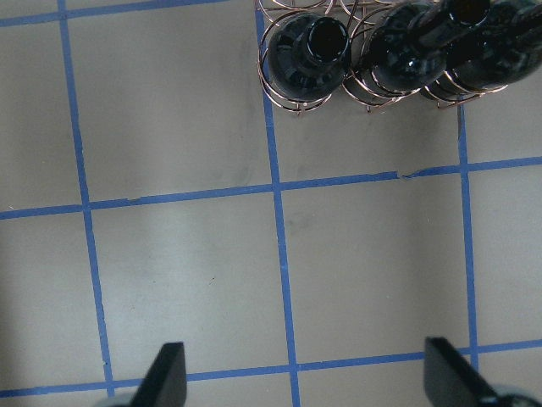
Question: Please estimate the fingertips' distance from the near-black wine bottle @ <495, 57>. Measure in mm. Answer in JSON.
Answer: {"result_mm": 297}

